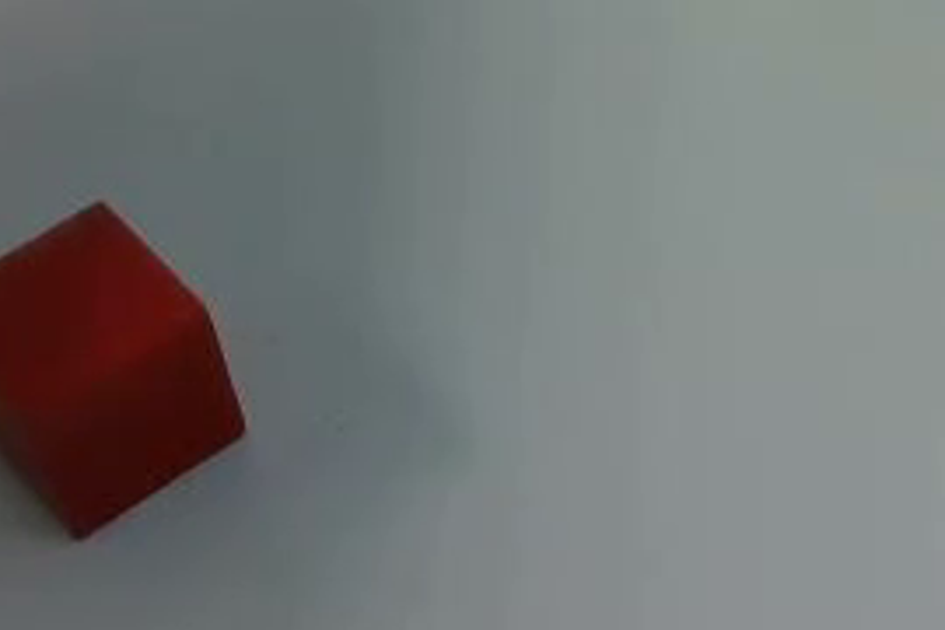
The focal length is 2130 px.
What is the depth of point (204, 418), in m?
0.53
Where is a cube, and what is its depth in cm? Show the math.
Position in the image: (89, 358)
Opposite edges: (24, 247), (163, 486)
Size in the image = √((163 - 24)² + (486 - 247)²) = 276 px
Real size ≈ 6.7 cm
Distance = focal length × real size / size in the image = 2130 × 6.7 / 276 = 51.7 cm
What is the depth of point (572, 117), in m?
0.61
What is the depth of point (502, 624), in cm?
49.8
